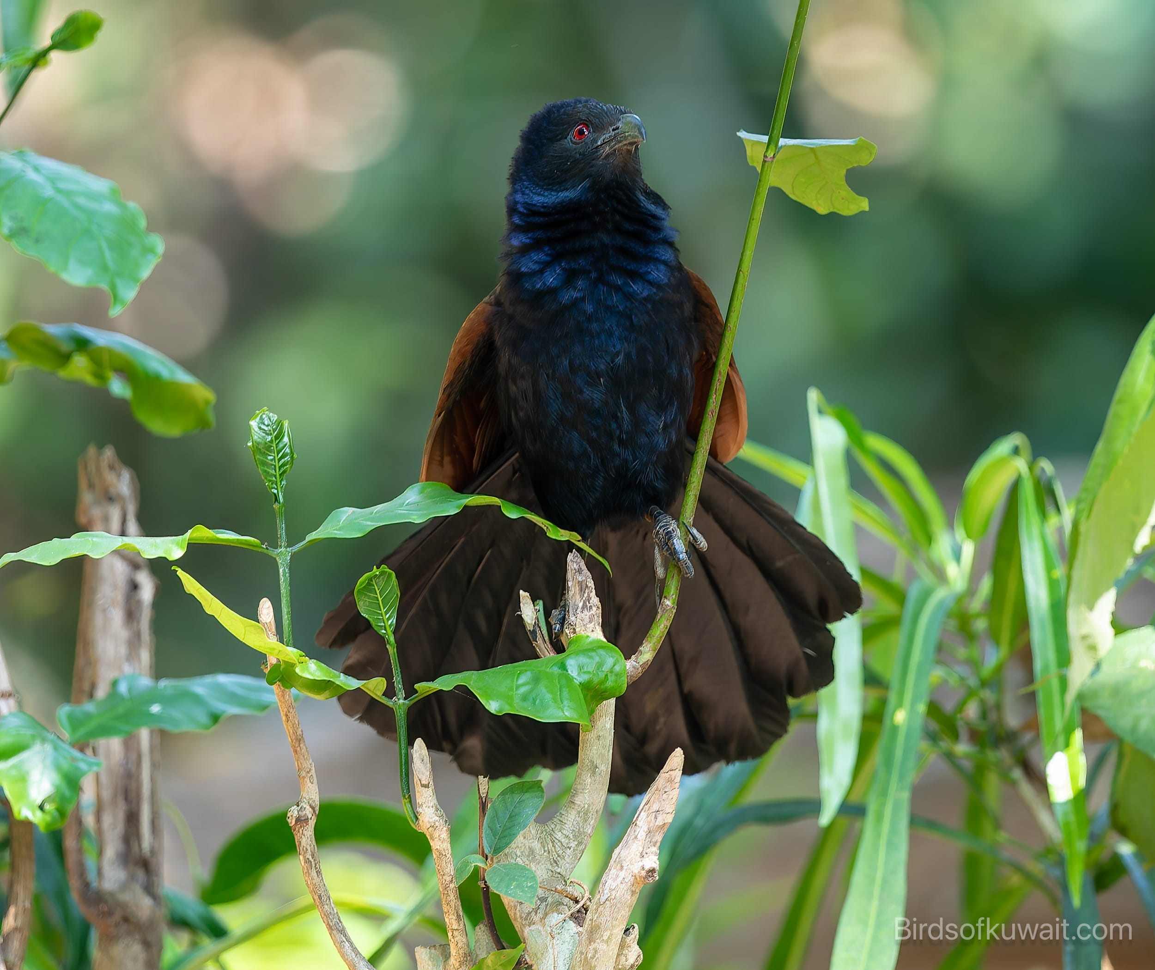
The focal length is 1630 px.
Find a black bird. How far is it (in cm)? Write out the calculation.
Location: (599, 475)
Endpoints: (565, 105), (629, 792)
Apparent size = √((629 − 565)² + (792 − 105)²) = 690 px
Real size ≈ 36.7 cm
Depth = focal length × real size / apparent size = 1630 × 36.7 / 690 = 86.7 cm
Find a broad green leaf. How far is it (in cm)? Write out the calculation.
Location: (848, 627)
Endpoints: (813, 388), (830, 821)
Apparent size = √((830 − 813)² + (821 − 388)²) = 433 px
Real size ≈ 22.1 cm
Depth = focal length × real size / apparent size = 1630 × 22.1 / 433 = 83.2 cm
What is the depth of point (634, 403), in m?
0.87
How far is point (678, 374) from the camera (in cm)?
87.2
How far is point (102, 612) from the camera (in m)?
0.88
